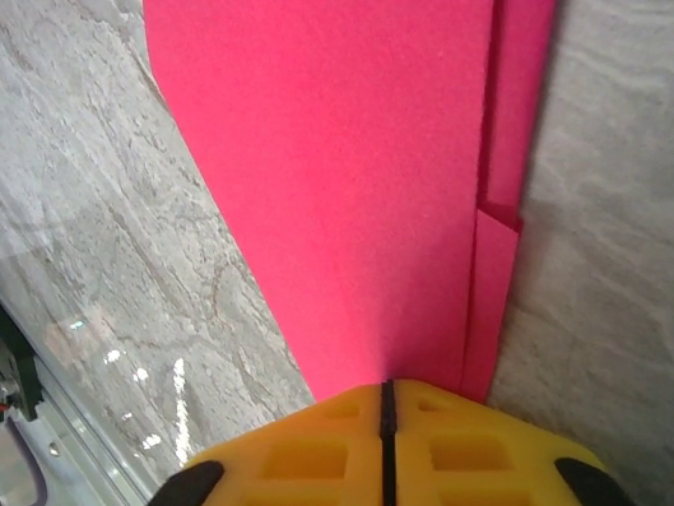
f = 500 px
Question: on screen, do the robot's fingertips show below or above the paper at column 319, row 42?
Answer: below

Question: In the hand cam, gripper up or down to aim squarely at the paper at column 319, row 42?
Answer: up

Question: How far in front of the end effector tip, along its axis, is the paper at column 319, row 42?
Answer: approx. 0.5 in

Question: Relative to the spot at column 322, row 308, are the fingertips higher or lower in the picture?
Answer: lower

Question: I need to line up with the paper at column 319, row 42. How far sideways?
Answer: 0.4 in to the left

